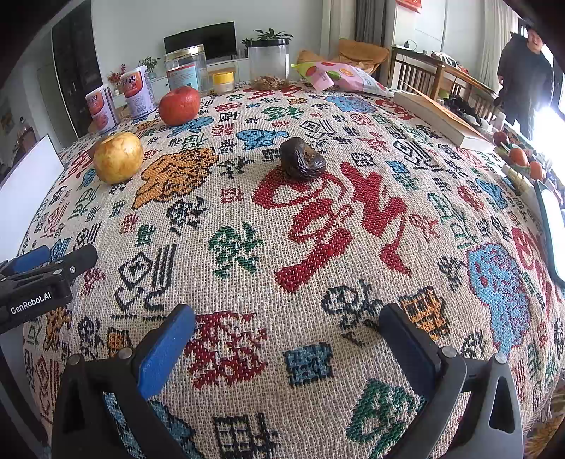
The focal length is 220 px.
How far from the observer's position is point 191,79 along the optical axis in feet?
1.03

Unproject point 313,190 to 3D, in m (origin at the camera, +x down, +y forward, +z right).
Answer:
(-0.041, 0.165, 0.022)

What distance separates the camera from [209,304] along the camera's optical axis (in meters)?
0.11

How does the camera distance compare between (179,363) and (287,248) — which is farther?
(287,248)

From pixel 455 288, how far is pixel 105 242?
0.27 meters

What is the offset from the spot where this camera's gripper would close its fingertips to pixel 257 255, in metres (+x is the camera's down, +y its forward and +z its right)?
(-0.029, 0.001, -0.018)

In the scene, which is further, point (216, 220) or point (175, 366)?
point (216, 220)

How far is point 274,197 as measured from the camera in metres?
0.16

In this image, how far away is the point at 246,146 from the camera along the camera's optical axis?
0.21 metres

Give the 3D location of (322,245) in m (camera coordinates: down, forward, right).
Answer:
(0.001, 0.135, 0.023)

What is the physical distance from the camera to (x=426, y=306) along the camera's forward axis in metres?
0.11

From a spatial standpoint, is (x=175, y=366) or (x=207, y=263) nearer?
(x=175, y=366)

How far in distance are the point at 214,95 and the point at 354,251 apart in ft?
1.44

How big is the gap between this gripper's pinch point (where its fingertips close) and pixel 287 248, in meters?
0.03

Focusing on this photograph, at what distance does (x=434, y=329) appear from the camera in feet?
0.32

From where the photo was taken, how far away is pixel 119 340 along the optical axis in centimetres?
9.4

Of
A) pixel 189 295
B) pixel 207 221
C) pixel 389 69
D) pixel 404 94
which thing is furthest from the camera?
pixel 389 69

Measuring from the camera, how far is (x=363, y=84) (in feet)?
1.10

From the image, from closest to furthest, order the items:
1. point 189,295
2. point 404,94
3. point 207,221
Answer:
point 189,295 → point 207,221 → point 404,94

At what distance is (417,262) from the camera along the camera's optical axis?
0.12 meters

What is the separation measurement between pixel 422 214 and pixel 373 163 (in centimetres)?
7.2

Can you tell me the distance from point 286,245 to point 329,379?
8.1 cm

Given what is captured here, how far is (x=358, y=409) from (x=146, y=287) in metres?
0.14

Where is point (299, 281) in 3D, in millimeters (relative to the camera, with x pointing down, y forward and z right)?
(21, 121, 8)

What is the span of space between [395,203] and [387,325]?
0.10m

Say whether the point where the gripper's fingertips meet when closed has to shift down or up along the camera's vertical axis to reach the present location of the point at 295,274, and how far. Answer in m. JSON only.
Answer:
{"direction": "up", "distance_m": 0.018}

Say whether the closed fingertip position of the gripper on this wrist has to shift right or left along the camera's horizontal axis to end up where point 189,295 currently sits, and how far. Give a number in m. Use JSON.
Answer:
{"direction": "left", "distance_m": 0.056}
